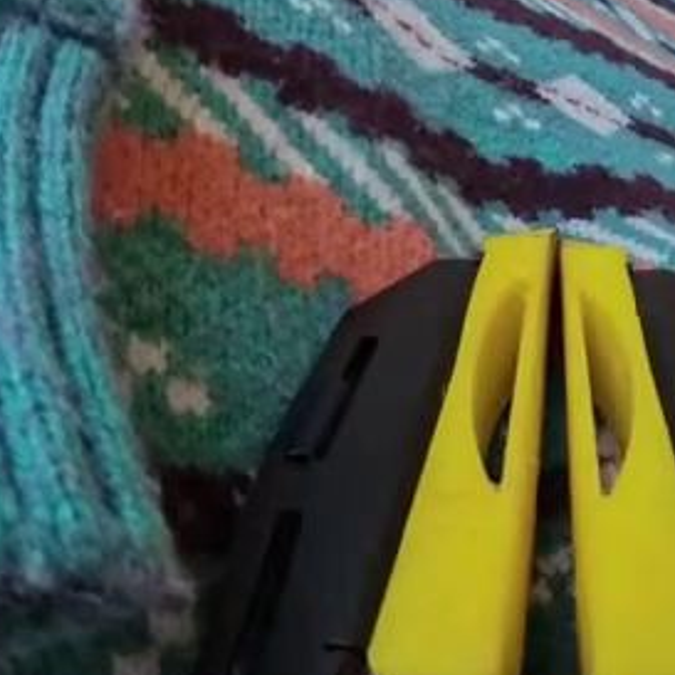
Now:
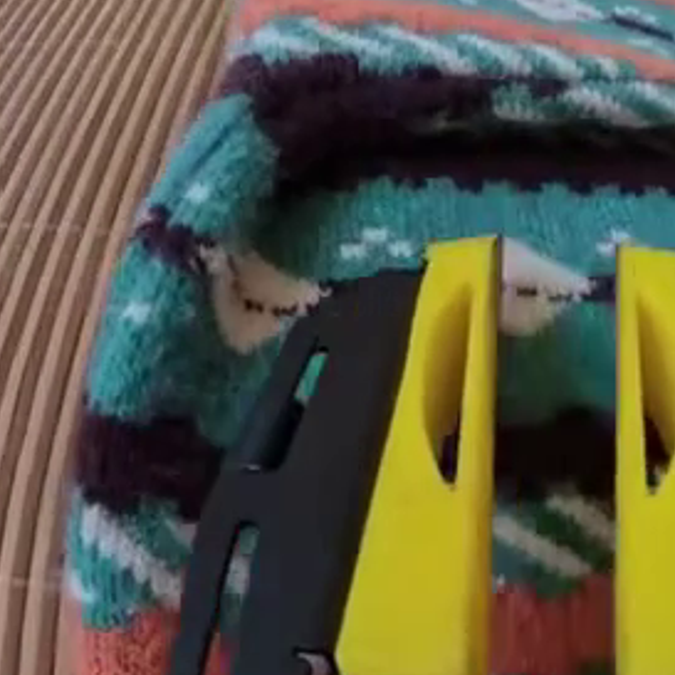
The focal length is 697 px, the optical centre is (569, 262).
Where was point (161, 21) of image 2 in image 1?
out of view
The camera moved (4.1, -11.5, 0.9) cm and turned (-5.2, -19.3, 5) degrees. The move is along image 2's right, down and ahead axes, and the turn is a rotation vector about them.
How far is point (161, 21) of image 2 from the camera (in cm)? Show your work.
Same point in image 1: out of view, so can't triangulate
Estimated depth ~ 29.7 cm
